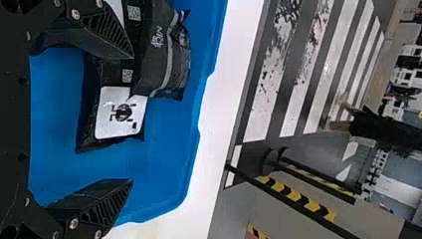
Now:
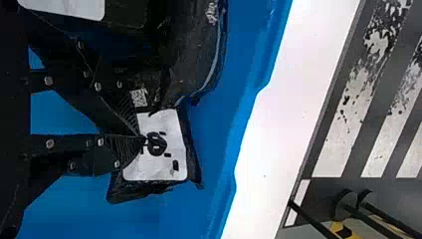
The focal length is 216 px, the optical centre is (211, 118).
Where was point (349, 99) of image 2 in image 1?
[267, 73]
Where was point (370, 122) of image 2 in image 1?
[283, 92]
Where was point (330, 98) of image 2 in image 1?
[253, 73]
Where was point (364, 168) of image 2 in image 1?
[281, 130]
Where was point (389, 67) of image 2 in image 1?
[293, 46]
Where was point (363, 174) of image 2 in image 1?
[281, 134]
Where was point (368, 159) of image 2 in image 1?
[284, 122]
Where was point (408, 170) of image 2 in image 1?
[311, 127]
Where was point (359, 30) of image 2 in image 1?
[270, 15]
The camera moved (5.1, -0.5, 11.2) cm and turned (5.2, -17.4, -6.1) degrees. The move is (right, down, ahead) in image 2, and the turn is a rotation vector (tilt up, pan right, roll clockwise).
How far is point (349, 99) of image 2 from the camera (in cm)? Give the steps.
Same point in image 1: (267, 73)
Lens distortion: small
With the camera's turn undone = (267, 73) rotated by (-5.2, 17.4, 6.1) degrees = (348, 99)
Shift in x = 348 − 349 = -1 px, too small to triangulate
Depth by eye ≈ 159.6 cm
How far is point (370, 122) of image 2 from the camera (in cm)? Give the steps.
Same point in image 1: (283, 92)
Lens distortion: small
With the camera's turn undone = (283, 92) rotated by (-5.2, 17.4, 6.1) degrees = (368, 122)
Shift in x = 368 − 370 = -2 px, too small to triangulate
Depth by eye ≈ 182.1 cm
